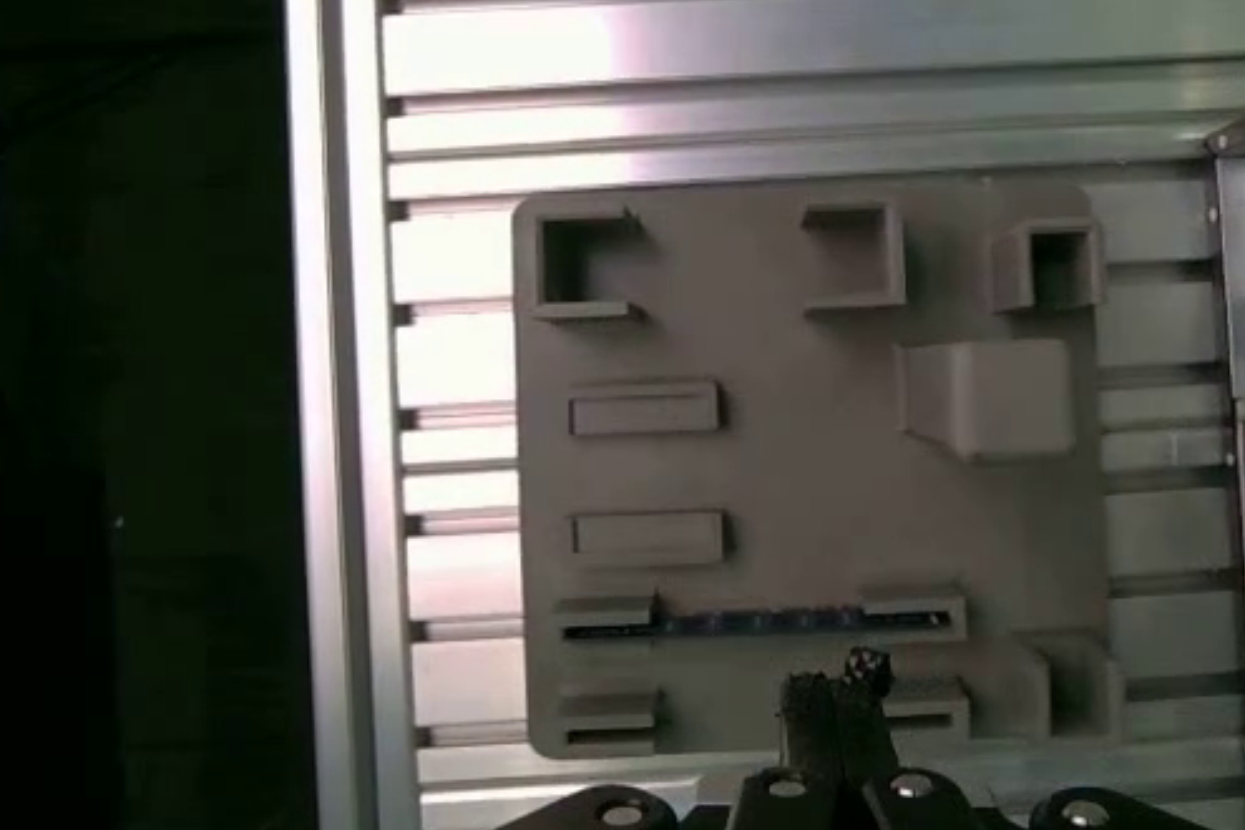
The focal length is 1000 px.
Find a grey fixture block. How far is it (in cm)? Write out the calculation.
Pixel: (989, 401)
Edge pixels: (982, 344), (991, 462)
Apparent span = sqrt((991 - 982)**2 + (462 - 344)**2) = 118 px
Physical span ~ 2.8 cm
Distance = focal length * physical span / apparent span = 1000 * 2.8 / 118 = 23.7 cm
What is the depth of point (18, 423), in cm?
116.1
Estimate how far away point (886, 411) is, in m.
0.372
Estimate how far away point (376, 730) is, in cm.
37.3
